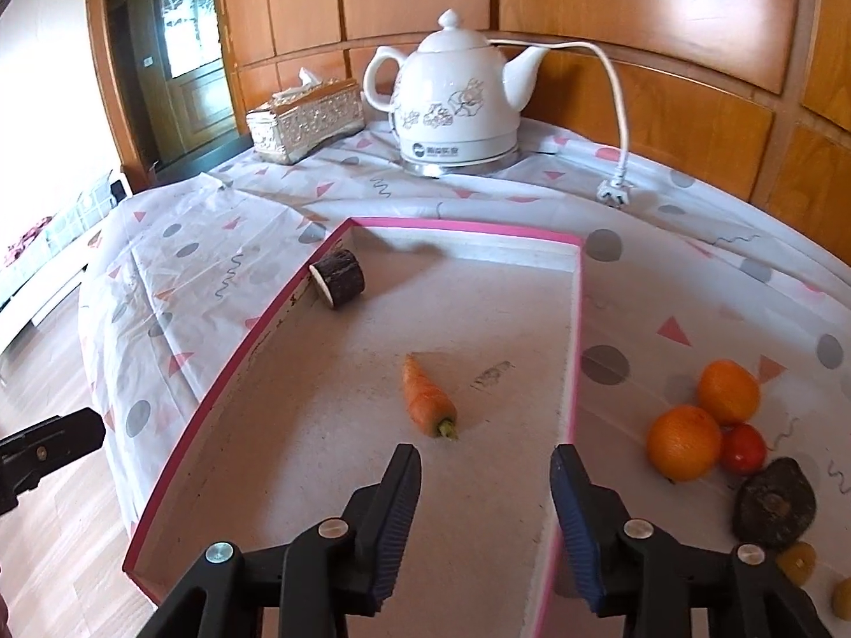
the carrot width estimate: 2.1 cm
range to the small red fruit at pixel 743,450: 17.0 cm
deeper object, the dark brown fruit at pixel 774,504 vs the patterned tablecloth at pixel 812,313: the patterned tablecloth
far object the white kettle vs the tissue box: the tissue box
